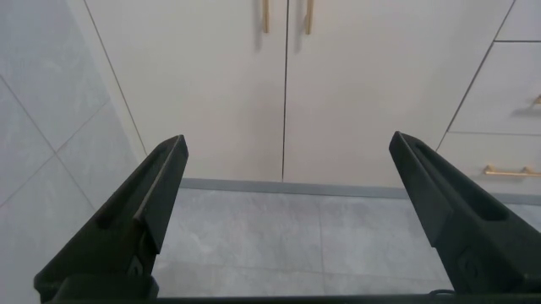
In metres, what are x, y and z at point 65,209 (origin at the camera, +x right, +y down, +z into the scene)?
(-0.433, 0.114, 0.575)

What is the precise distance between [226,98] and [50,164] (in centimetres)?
38.6

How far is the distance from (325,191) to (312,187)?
0.050 metres

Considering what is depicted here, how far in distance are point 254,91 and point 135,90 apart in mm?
297

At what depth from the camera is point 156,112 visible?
0.721m

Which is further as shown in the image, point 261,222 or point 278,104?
point 261,222

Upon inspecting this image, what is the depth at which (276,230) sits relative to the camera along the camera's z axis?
0.886 metres

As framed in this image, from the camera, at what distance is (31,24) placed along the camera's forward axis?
472 millimetres

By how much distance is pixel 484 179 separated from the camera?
2.671 feet

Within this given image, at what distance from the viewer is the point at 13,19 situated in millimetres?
441

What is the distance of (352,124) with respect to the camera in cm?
70.4

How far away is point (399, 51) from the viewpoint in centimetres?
56.6

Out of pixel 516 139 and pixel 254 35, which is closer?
pixel 254 35

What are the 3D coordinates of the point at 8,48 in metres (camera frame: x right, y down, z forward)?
(-0.420, -0.172, 0.437)

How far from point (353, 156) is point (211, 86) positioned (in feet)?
1.411

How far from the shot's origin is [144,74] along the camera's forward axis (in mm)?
646

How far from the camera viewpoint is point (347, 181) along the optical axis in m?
0.859

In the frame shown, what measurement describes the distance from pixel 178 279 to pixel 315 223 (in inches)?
17.53

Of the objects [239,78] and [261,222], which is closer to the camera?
[239,78]

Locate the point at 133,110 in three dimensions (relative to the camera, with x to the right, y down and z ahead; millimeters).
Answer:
(-359, -118, 719)

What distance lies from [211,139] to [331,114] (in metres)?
0.333
